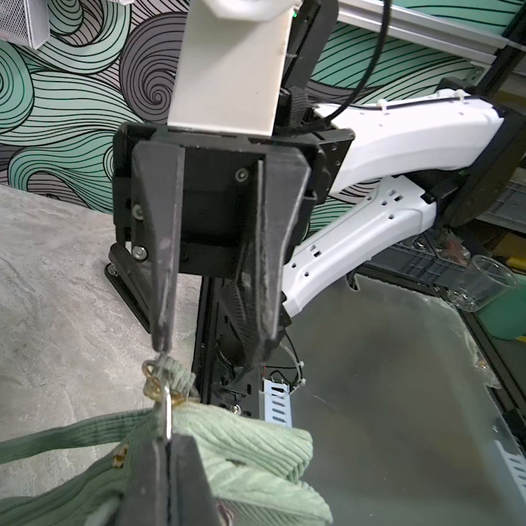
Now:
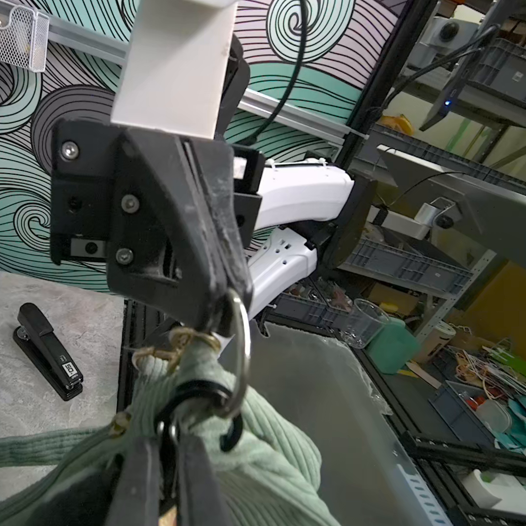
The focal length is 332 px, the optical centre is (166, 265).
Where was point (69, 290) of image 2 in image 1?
hidden
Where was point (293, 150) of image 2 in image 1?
[423, 73]
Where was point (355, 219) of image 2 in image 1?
[498, 167]
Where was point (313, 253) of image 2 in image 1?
[431, 207]
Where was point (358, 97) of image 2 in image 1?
out of view
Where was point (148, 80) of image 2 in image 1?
moved
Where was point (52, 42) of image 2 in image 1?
out of view
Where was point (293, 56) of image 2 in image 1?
out of view
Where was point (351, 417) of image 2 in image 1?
[445, 384]
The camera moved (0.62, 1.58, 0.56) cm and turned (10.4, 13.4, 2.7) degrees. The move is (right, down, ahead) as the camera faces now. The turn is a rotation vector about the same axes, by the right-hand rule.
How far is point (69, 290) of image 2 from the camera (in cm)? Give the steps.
In image 1: hidden, so can't triangulate
Depth ≈ 67.5 cm
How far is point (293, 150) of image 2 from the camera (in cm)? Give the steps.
In image 1: (423, 73)
Lens distortion: small, but non-square pixels can throw off triangulation
Depth ≈ 62.2 cm
